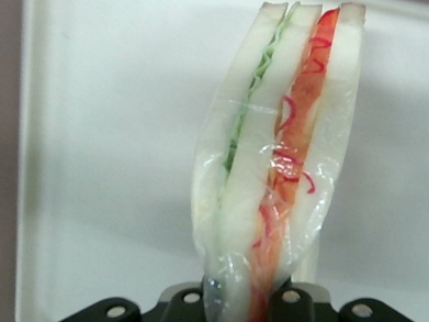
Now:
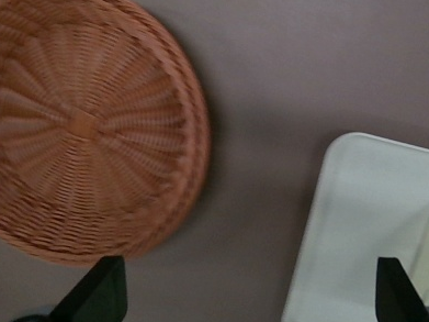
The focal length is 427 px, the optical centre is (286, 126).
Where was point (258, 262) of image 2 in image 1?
out of view
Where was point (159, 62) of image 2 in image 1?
out of view
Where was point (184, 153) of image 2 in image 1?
out of view
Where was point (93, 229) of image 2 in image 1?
out of view
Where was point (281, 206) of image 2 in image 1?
out of view
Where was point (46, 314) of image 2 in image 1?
on the gripper
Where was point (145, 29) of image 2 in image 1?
out of view
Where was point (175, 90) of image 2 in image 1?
out of view
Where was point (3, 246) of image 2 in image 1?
out of view
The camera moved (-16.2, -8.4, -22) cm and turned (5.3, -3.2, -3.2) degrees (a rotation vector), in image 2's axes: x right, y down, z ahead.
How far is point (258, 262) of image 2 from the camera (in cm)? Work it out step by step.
Same point in image 1: out of view, so can't triangulate
Depth ~ 49.2 cm
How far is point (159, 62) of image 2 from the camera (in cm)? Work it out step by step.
Same point in image 1: out of view, so can't triangulate
Depth ~ 44.4 cm
